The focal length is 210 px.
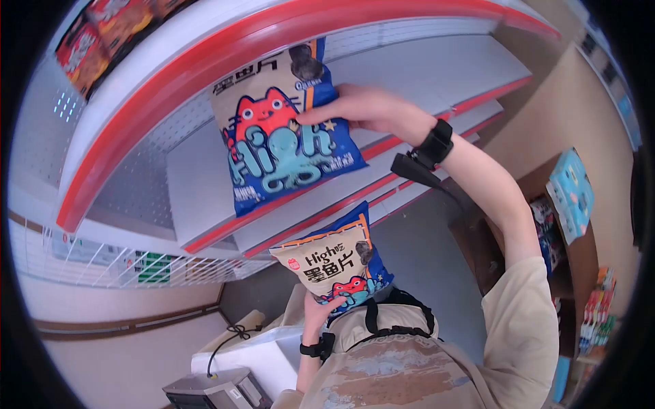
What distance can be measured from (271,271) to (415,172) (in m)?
1.43

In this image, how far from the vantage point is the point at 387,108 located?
225 mm

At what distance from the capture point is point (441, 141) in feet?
0.71

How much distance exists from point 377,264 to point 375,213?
2.969 ft

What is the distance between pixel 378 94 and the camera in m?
0.22

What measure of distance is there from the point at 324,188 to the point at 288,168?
0.41m

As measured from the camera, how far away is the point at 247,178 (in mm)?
260

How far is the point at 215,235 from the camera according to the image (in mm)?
380

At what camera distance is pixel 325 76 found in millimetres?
243

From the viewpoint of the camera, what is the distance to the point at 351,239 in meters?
0.40

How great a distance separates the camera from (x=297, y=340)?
0.51 m

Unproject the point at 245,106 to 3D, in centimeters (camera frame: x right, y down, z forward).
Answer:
(-9.8, -11.0, 22.1)

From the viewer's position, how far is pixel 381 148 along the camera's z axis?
1.382ft

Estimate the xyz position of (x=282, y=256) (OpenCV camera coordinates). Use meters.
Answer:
(-0.087, 0.114, 0.392)

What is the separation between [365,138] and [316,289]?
0.32 m

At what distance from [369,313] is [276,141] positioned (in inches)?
18.70

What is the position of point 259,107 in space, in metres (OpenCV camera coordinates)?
(-0.081, -0.108, 0.224)

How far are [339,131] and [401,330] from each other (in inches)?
17.88
